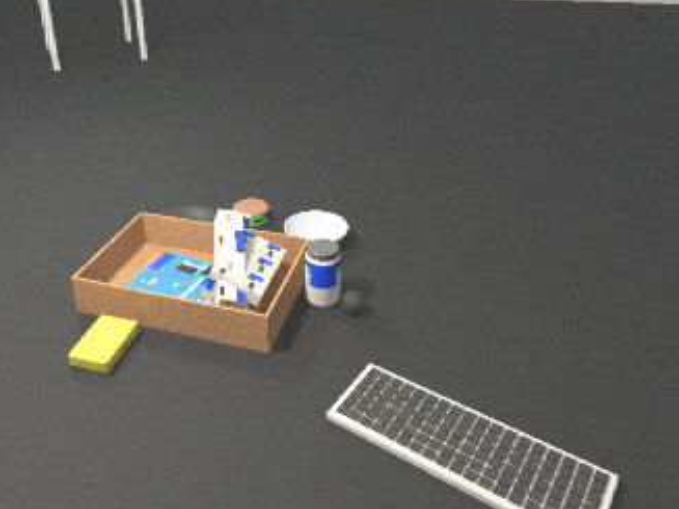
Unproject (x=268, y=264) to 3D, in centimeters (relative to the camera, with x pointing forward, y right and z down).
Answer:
(118.8, -13.5, 1.9)

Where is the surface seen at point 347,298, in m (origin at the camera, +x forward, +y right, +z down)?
(1.167, 0.010, 0.076)

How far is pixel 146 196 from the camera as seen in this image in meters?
1.55

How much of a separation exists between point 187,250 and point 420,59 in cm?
166.4

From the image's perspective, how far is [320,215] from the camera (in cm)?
143.7

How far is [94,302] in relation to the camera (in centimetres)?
113.4

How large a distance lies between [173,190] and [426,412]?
35.71 inches

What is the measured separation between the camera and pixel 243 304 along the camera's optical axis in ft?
3.65

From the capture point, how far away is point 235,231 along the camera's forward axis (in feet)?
3.85

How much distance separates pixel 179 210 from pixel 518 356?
0.80 m

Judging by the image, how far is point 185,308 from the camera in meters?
1.08

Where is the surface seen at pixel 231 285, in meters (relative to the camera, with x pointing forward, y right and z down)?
(1.111, -0.192, 0.055)

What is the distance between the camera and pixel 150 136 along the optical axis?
6.220 feet

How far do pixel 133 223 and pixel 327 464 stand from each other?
66.5cm

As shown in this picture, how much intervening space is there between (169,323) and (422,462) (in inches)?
18.90

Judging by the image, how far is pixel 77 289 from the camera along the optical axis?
1129 millimetres

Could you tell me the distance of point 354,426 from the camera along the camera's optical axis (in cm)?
95.2

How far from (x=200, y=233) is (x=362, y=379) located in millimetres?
493
